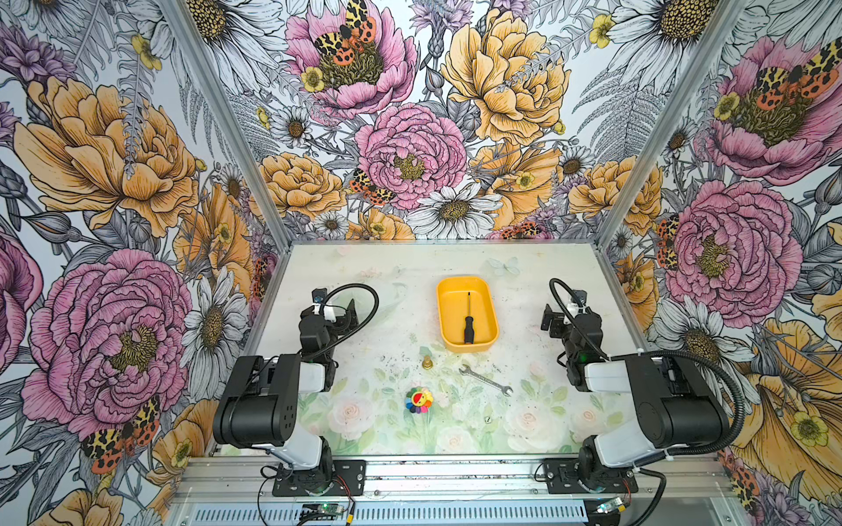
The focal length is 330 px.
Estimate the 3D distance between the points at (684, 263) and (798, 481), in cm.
49.1
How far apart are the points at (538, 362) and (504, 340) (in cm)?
11.0
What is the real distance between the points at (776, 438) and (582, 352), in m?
0.385
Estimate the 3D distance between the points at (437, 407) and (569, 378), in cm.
33.4
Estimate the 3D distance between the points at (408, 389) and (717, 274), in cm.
80.1
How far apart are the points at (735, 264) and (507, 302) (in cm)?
55.9
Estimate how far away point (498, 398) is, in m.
0.872
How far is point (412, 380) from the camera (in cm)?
90.5
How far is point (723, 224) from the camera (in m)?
0.763
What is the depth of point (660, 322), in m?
0.973
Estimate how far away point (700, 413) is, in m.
0.457
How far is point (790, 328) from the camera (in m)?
0.625
